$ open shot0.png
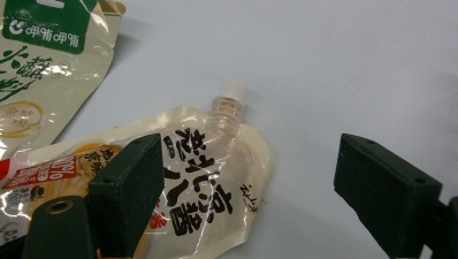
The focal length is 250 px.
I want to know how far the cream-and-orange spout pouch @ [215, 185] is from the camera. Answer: 5.6 inches
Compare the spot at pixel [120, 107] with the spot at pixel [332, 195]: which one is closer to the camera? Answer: the spot at pixel [332, 195]
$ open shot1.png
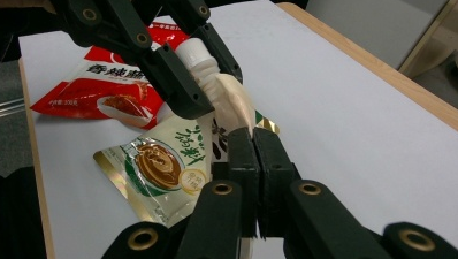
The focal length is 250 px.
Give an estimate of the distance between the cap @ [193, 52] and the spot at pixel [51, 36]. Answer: 16.8 inches
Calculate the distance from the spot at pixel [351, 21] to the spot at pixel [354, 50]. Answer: 44.6 inches
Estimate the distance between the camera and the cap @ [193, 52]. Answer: 4.7 inches
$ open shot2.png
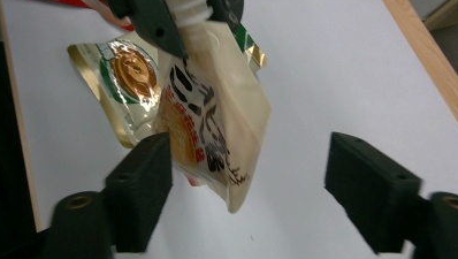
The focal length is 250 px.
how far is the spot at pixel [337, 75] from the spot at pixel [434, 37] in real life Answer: 57.6 inches
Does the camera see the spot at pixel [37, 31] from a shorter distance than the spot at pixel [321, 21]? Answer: yes
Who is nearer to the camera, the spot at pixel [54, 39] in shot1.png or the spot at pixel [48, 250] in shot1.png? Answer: the spot at pixel [48, 250] in shot1.png
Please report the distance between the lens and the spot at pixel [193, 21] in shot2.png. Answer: 3.3 inches
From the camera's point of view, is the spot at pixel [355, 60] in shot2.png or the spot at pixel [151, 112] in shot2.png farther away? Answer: the spot at pixel [355, 60] in shot2.png
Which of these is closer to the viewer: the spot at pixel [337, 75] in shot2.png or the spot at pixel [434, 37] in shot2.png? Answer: the spot at pixel [337, 75] in shot2.png
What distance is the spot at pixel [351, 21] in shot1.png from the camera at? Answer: 56.8 inches
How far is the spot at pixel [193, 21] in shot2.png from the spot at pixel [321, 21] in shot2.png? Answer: 12.7 inches
